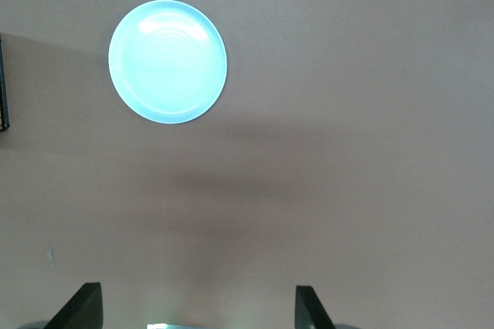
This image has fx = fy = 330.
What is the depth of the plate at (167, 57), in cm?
50.2
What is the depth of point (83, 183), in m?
0.602
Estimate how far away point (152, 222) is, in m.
0.626
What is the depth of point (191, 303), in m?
0.690
